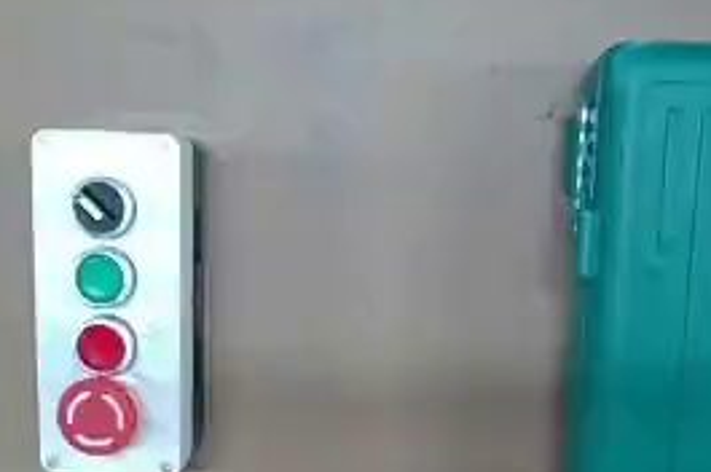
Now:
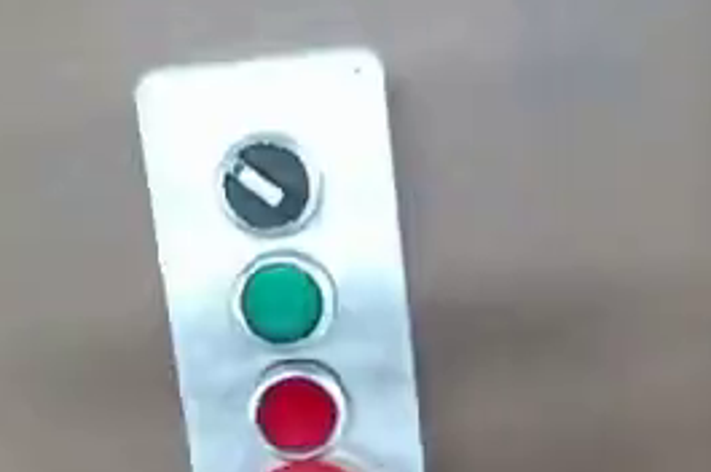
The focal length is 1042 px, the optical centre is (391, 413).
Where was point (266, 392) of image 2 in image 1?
[83, 331]
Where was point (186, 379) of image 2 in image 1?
[38, 317]
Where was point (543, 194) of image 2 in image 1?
[300, 237]
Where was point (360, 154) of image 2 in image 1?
[159, 196]
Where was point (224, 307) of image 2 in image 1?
[64, 276]
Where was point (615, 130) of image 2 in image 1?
[351, 203]
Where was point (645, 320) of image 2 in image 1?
[359, 329]
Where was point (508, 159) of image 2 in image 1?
[280, 211]
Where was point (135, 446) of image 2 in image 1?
[15, 362]
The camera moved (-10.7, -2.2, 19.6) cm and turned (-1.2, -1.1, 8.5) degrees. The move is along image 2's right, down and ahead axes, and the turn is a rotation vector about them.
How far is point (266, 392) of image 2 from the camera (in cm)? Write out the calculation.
Same point in image 1: (83, 331)
Lens distortion: small
Corrected for the turn = (83, 331) rotated by (1.2, 1.1, -8.5) degrees = (94, 354)
Disparity in x = 94 - 266 = -172 px
Pixels from centre = 94 - 391 = -297 px
Depth = (focal length × move right - pixels from centre × move ahead) / disparity = (1042 × (-10.7) - (-297) × 19.6) / (-172) = (-11149.4 - (-5821.2)) / (-172) = -5328.2 / (-172) = 31.0 cm
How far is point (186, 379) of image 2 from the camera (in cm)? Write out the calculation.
Same point in image 1: (38, 317)
Lens distortion: small
Corrected for the turn = (38, 317) rotated by (1.2, 1.1, -8.5) degrees = (48, 347)
Disparity in x = 48 - 186 = -138 px
Pixels from centre = 48 - 391 = -343 px
Depth = (focal length × move right - pixels from centre × move ahead) / disparity = (1042 × (-10.7) - (-343) × 19.6) / (-138) = (-11149.4 - (-6722.8)) / (-138) = -4426.6 / (-138) = 32.1 cm
